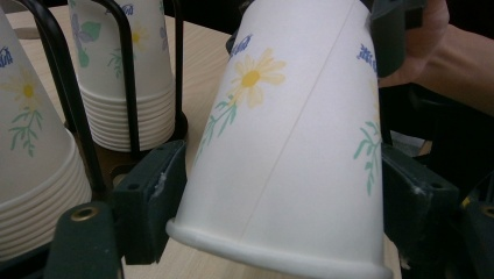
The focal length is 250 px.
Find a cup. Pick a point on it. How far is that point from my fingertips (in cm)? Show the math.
Where the fingertips would meet: at (268, 156), depth: about 11.4 cm
Cup: at (291, 144), depth: about 5.5 cm
Ahead = object depth - fingertip depth = 5.5 - 11.4 = -5.9 cm
Right of the fingertips: about 0.0 cm
Down from the fingertips: about -0.6 cm
Total distance = sqrt(ahead^2 + right^2 + down^2) = sqrt((-5.9)^2 + 0.0^2 + (-0.6)^2) = 5.9 cm
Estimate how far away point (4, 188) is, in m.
0.109
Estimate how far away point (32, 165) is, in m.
0.115
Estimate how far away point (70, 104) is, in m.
0.134
